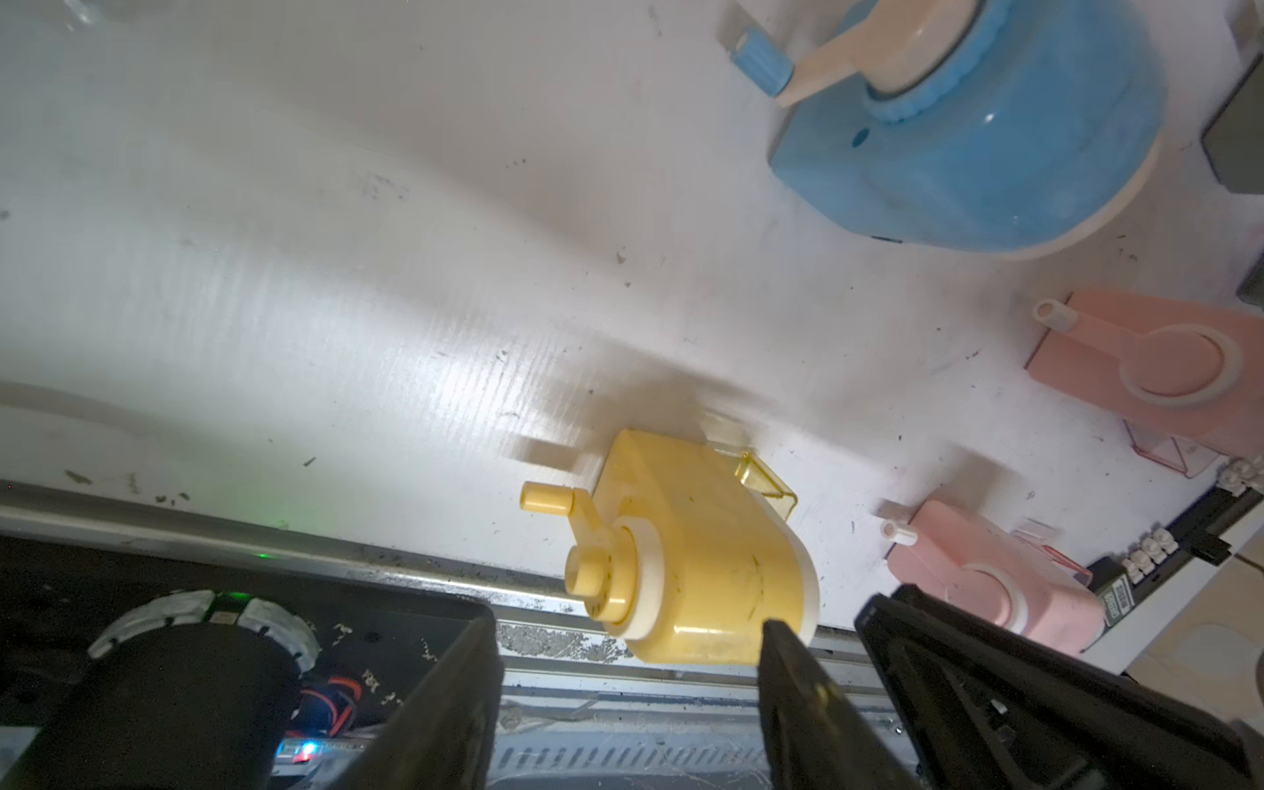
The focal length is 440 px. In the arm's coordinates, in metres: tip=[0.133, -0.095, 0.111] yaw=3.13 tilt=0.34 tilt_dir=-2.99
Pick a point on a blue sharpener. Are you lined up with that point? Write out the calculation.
Blue sharpener: at (979, 136)
Spot straight below the gripper: (549, 422)
Error right in the picture ≈ 0.092 m
Error up in the picture ≈ 0.095 m
Picture right, in the arm's axes = (cos(yaw), sin(yaw)) = (cos(3.13), sin(3.13)) = (-1.000, 0.012)
Picture up, in the arm's axes = (-sin(yaw), cos(yaw)) = (-0.012, -1.000)
Move = error right × picture right + error up × picture up = 0.092 × (-1.000, 0.012) + 0.095 × (-0.012, -1.000) = (-0.093, -0.094) m
Goal = tip + move = (0.133, -0.095) + (-0.093, -0.094) = (0.040, -0.189) m
Distance to move = √((-0.093)² + (-0.094)²) = 0.132 m
Lined up (within 0.02 m)? 0.132 ≥ 0.02, so no
